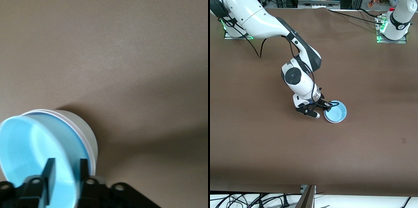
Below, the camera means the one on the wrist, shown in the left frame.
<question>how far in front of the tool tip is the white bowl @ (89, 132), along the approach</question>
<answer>0.040 m more.</answer>
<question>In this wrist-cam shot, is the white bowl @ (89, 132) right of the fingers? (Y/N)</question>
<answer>Y</answer>
